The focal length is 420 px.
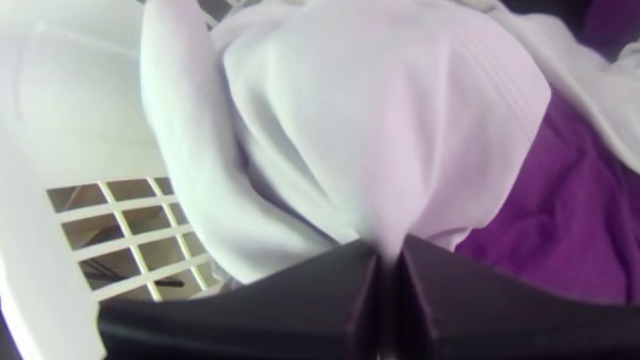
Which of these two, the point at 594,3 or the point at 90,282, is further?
the point at 594,3

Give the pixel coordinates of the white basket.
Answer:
(19, 104)

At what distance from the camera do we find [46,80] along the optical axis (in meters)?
0.194

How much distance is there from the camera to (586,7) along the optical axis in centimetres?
23.2

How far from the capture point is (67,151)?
0.200 m

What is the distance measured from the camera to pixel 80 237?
0.181 meters

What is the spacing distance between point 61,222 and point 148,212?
5.6 centimetres

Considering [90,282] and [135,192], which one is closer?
[90,282]

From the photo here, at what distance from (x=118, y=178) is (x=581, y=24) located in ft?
1.046

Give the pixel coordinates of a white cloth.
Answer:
(357, 104)

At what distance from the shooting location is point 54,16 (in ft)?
0.615

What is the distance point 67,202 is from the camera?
186 mm

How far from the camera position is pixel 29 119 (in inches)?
7.29

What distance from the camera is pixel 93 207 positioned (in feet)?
0.645

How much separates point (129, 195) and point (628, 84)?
301 millimetres

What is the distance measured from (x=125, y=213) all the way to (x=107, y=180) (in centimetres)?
2.2

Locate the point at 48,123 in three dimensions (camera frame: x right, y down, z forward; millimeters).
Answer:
(-153, -26, 194)

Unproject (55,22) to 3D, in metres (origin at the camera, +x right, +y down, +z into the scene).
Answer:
(-0.156, -0.083, 0.191)
